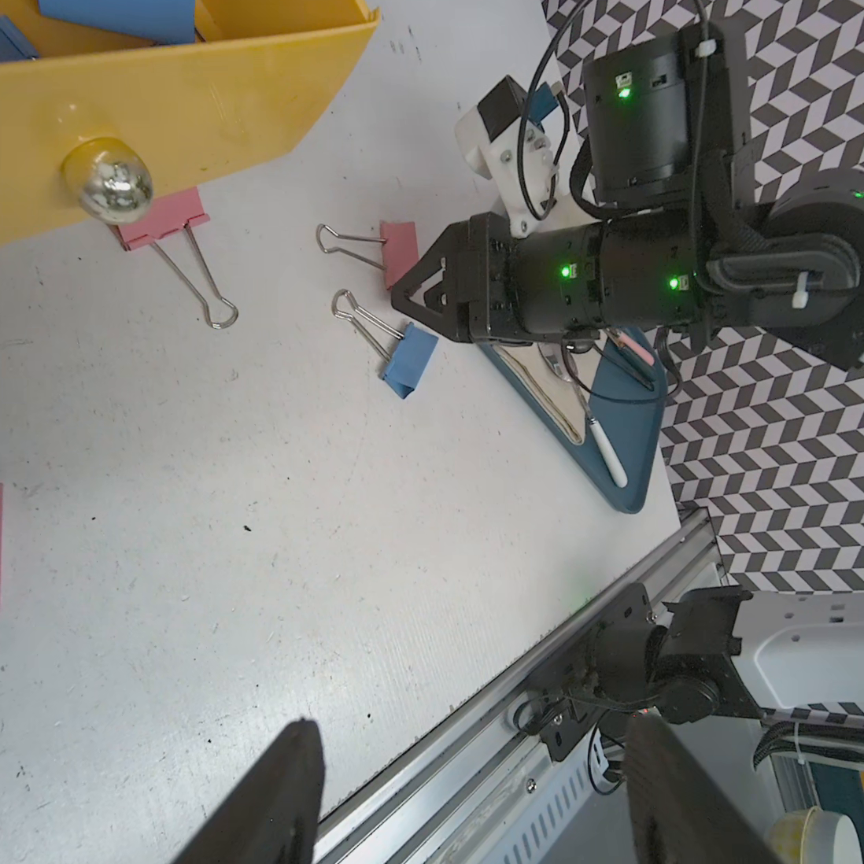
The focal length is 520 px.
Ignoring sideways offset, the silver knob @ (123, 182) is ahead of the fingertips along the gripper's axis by 11.8 centimetres.
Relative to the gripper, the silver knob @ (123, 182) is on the left.
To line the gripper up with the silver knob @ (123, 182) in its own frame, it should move 10.2 centimetres to the left and 7.9 centimetres up.
